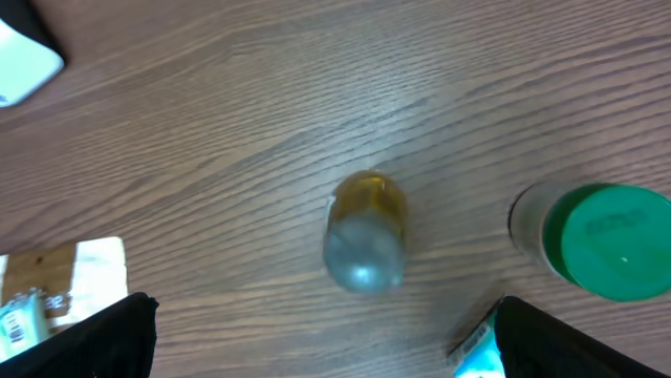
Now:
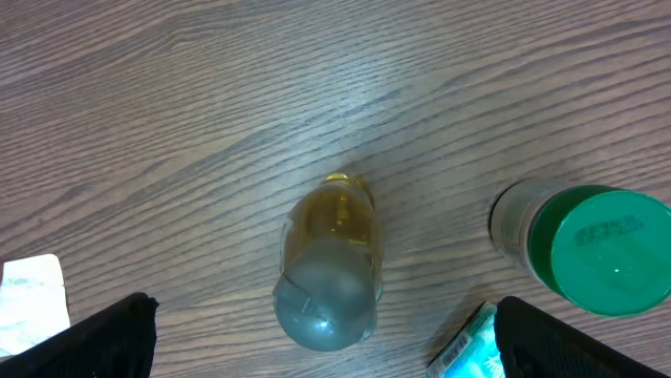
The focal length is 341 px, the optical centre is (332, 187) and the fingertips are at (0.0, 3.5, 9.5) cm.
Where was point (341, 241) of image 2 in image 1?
[376, 211]
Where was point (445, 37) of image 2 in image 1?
[468, 51]
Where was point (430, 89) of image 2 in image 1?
[454, 98]
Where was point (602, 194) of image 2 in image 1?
[609, 189]
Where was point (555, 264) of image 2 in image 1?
[565, 251]
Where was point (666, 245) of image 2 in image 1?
[670, 236]
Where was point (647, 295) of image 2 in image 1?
[652, 283]
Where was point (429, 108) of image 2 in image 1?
[453, 115]
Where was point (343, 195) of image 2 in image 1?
[378, 177]
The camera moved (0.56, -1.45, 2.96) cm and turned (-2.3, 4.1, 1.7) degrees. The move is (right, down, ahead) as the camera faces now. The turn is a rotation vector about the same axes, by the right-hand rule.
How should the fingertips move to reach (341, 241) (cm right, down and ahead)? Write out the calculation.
Match in image 1: (376, 211)
Lens distortion: small
With the camera's turn undone = (376, 211) rotated by (2.3, -4.1, -1.7) degrees = (352, 196)
Shift in y = 196 - 241 = -45 px
Pixels from centre = 196 - 187 = 9 px
Depth = (focal length × move down - pixels from centre × move ahead) / shift = (341 × (-1.45) - 9 × 2.96) / (-45) = (-494.45 - 26.64) / (-45) = -521.09 / (-45) = 11.6 cm
Right of the camera = (x - centre x) × depth / focal length = (341 - 332) × 11.6 / 341 = 0.3 cm
Down from the camera = (y - centre y) × depth / focal length = (241 - 187) × 11.6 / 341 = 1.8 cm
Offset = (right, down, depth) - fingertips = (0.3, 1.8, 11.6) - (0.0, 3.5, 9.5) = (0.3, -1.7, 2.1) cm
Would the fingertips close on that exact spot? no
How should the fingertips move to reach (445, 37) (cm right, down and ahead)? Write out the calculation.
Match in image 1: (468, 51)
Lens distortion: small
With the camera's turn undone = (468, 51) rotated by (2.3, -4.1, -1.7) degrees = (438, 35)
Shift in x = 438 - 445 = -7 px, too small to triangulate
Estimated depth ≈ 24.5 cm
Right of the camera = (x - centre x) × depth / focal length = (445 - 332) × 24.5 / 341 = 8.1 cm
Down from the camera = (y - centre y) × depth / focal length = (37 - 187) × 24.5 / 341 = -10.8 cm
Offset = (right, down, depth) - fingertips = (8.1, -10.8, 24.5) - (0.0, 3.5, 9.5) = (8.1, -14.3, 15.0) cm
Would the fingertips close on that exact spot? no
